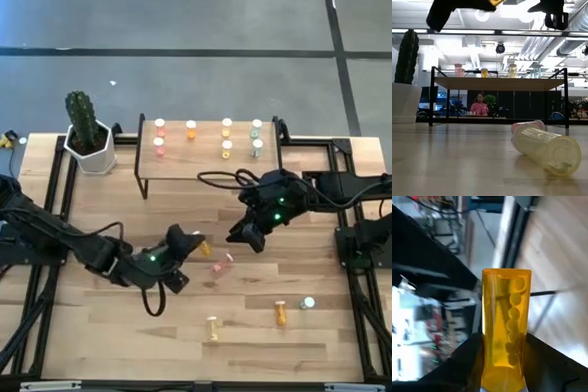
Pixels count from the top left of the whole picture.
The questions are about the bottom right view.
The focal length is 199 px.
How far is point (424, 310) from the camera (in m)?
4.57
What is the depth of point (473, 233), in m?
4.24
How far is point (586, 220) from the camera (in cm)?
33.7
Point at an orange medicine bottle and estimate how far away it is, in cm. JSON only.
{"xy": [503, 324], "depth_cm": 9.5}
